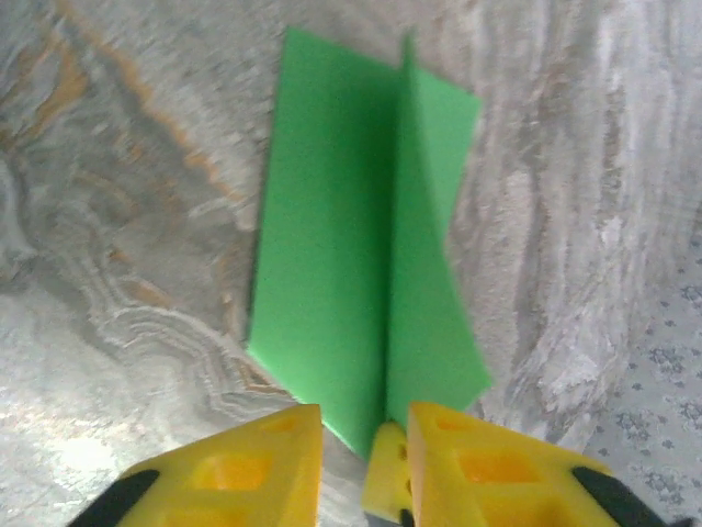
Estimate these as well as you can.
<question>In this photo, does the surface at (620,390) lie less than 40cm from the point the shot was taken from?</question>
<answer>no</answer>
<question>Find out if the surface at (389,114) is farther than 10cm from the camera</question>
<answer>yes</answer>
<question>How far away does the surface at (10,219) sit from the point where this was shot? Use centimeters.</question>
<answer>about 9.2cm</answer>
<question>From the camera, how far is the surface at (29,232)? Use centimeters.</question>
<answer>about 9.5cm</answer>
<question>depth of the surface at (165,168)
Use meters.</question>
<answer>about 0.110m</answer>
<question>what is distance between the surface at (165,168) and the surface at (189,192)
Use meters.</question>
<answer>about 0.009m</answer>
